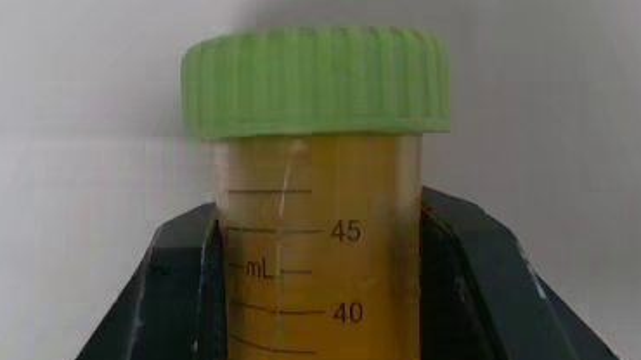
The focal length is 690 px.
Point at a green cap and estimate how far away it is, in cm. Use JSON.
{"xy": [338, 78], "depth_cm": 7.8}
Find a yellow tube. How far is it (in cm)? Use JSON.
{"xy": [319, 208], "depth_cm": 8.0}
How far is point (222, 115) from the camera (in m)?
0.082
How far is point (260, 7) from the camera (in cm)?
10.9
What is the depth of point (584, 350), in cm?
6.3
